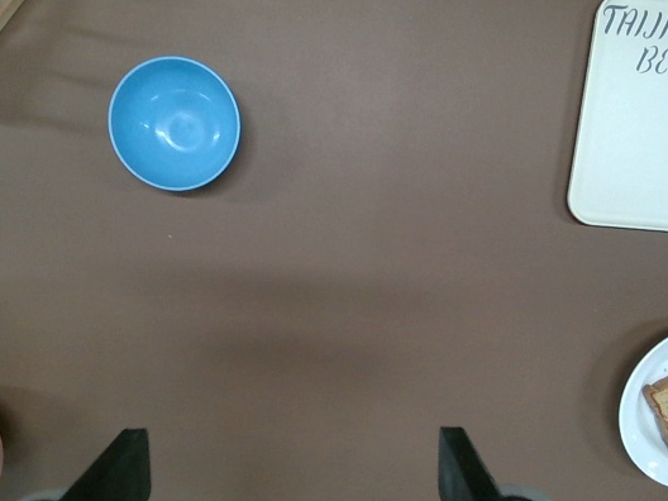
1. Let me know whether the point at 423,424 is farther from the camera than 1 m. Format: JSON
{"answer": false}
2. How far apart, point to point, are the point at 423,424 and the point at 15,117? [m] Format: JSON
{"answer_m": 0.601}
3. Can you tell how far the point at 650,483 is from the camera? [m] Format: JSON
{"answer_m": 0.644}
